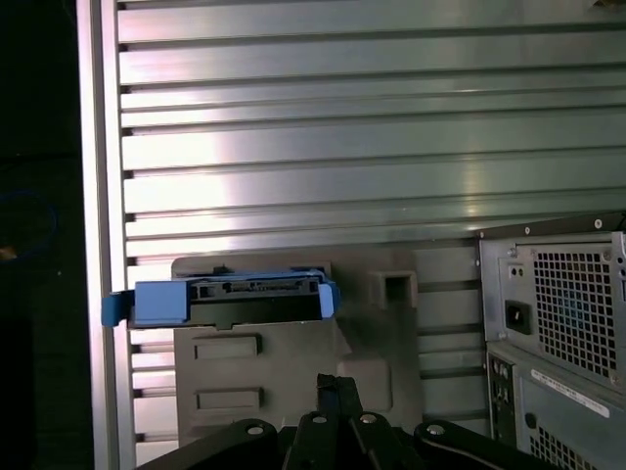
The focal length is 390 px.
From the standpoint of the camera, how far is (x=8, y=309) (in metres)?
1.148

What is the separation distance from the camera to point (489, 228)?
0.328 metres

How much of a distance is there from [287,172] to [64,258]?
109.0 centimetres

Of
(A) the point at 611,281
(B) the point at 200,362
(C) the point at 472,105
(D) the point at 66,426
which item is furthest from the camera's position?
(D) the point at 66,426

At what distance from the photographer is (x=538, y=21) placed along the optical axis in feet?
1.204

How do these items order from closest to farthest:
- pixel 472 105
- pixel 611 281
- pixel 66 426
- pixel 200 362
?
pixel 611 281, pixel 200 362, pixel 472 105, pixel 66 426

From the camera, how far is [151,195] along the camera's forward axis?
35.4cm

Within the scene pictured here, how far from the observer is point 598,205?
36.3 cm

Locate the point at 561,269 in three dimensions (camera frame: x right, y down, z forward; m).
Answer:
(0.168, 0.020, 0.259)

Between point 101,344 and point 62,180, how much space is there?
3.407 ft

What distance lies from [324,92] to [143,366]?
0.301 m

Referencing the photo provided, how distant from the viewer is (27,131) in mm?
1174

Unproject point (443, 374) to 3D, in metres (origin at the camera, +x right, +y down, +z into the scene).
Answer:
(0.120, 0.124, 0.354)

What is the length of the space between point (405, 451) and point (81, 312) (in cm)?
129.3

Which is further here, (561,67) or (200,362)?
(561,67)

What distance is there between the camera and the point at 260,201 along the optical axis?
13.99 inches

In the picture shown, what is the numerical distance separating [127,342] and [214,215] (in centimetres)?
13.9

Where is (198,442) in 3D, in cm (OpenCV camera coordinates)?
(-2.9, 5.1, 9.7)

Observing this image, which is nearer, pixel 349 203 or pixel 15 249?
pixel 349 203

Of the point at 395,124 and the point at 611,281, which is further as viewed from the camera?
the point at 395,124

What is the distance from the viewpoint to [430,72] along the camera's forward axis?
0.365 m

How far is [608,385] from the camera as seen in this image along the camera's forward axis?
0.216m

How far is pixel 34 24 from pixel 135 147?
1242 millimetres
